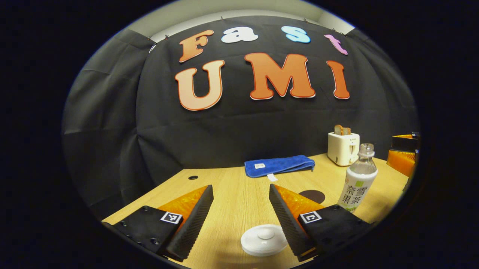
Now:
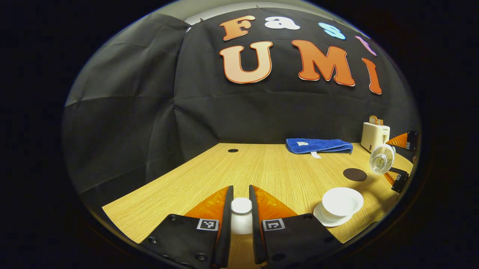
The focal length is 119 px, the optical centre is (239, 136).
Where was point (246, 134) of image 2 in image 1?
[204, 159]
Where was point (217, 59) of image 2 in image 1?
[173, 84]
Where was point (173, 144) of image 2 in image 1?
[142, 171]
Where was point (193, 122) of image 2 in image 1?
[156, 150]
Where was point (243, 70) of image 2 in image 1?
[195, 96]
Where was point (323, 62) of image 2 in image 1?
[278, 76]
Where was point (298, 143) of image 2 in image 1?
[255, 166]
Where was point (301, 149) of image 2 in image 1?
[257, 172]
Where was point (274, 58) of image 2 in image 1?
[225, 79]
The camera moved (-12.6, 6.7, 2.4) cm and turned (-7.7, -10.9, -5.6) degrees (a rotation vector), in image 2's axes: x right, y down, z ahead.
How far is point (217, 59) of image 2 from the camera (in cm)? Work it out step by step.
Same point in image 1: (173, 84)
Lens distortion: too large to triangulate
Estimated depth ≈ 58.5 cm
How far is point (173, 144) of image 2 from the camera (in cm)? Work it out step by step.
Same point in image 1: (142, 171)
Lens distortion: too large to triangulate
Estimated depth ≈ 68.6 cm
